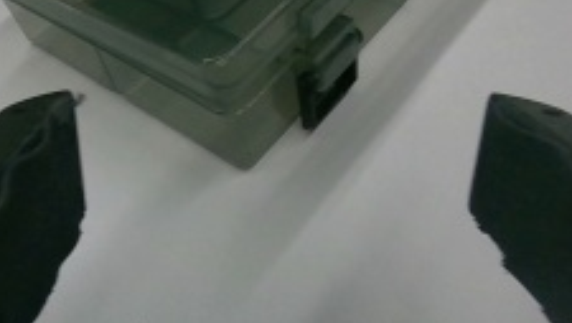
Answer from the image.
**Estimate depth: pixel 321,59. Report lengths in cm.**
Roughly 16.6 centimeters from the viewpoint.

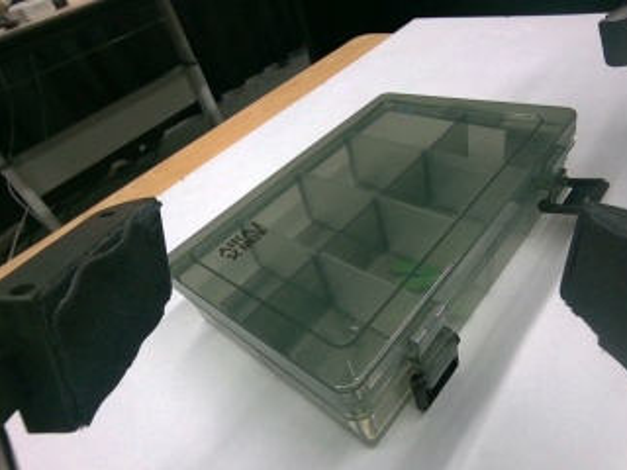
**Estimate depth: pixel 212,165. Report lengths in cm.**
Roughly 39.2 centimeters from the viewpoint.

